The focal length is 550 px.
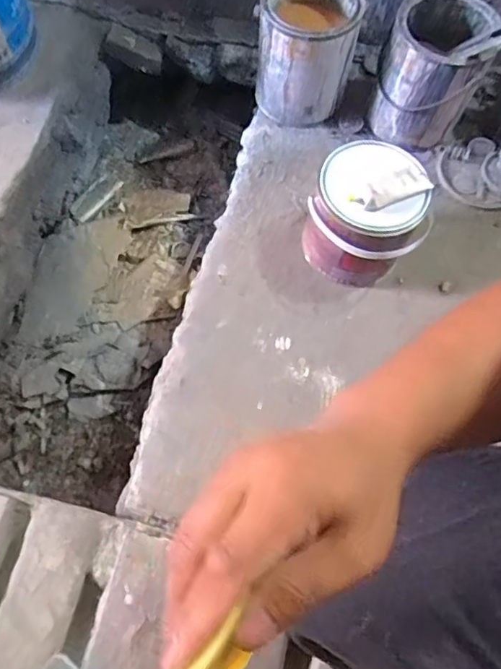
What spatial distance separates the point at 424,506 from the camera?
0.43 meters

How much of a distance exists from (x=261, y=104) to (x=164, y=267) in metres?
0.38

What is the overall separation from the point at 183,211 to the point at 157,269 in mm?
151

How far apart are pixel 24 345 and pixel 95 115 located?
52.7 cm

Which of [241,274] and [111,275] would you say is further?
[111,275]

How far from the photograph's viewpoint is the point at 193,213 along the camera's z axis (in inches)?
46.75

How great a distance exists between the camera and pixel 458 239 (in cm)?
94.1

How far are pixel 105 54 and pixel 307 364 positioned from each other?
2.721 ft

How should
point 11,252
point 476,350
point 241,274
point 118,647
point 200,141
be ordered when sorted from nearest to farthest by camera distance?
point 476,350 < point 118,647 < point 241,274 < point 11,252 < point 200,141

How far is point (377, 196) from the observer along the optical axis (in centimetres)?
72.3

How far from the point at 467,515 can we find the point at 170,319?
30.69 inches

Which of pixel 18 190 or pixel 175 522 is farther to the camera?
pixel 18 190

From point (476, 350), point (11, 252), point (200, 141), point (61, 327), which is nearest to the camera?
point (476, 350)

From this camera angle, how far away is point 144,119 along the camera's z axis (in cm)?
128.2

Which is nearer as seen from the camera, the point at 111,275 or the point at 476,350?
the point at 476,350

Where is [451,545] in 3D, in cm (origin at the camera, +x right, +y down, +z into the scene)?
(14.9, 15.6, 42.3)

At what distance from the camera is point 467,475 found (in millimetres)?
433

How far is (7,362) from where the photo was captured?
1.07 m

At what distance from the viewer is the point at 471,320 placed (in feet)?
1.13

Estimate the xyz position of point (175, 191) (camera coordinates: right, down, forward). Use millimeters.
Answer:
(-171, -327, 1220)

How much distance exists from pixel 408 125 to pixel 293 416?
21.29 inches

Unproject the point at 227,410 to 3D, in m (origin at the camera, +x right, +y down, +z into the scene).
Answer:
(-0.034, 0.109, 0.797)

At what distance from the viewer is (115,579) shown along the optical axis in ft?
2.38
